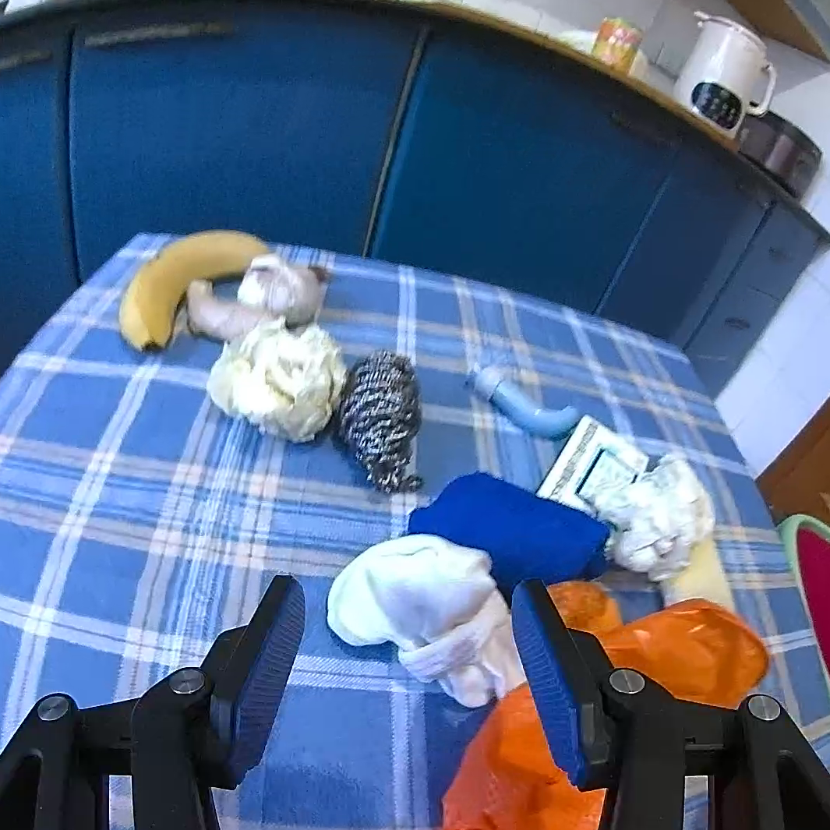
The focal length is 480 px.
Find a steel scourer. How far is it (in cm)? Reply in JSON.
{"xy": [380, 416], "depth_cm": 22.4}
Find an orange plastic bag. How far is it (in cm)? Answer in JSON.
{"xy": [522, 775], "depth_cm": 12.6}
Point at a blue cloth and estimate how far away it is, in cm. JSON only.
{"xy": [509, 530], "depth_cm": 19.5}
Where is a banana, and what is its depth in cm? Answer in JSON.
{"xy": [174, 280], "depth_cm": 26.9}
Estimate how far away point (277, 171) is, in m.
0.463
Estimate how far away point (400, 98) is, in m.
0.435
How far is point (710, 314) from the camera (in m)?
0.967
